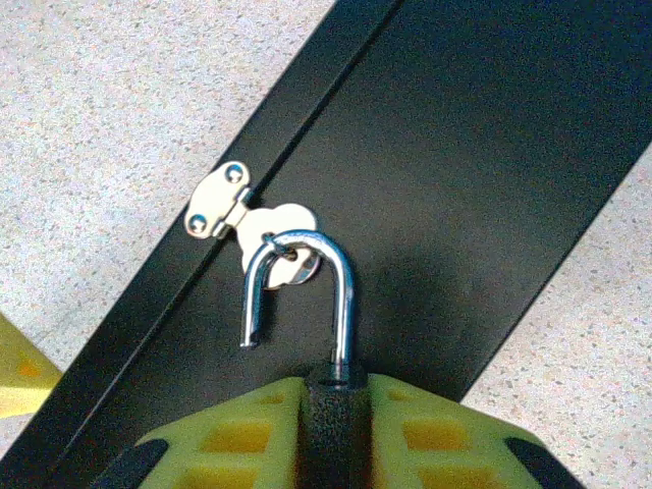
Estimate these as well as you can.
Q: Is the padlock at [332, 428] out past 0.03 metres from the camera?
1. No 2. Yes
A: 2
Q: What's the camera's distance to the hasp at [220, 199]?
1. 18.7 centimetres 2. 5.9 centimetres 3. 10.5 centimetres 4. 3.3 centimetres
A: 3
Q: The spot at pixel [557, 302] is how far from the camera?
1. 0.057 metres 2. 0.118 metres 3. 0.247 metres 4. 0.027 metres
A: 3
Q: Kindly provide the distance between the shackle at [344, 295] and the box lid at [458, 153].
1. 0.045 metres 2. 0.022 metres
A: 1
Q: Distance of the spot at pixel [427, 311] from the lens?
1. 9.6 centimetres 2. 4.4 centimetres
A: 1
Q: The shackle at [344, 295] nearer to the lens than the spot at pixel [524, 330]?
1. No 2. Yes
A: 2
